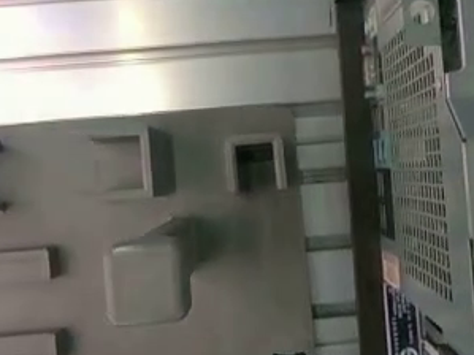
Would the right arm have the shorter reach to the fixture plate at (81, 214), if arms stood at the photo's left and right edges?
No

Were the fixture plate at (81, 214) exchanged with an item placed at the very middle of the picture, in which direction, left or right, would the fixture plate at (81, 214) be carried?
Right

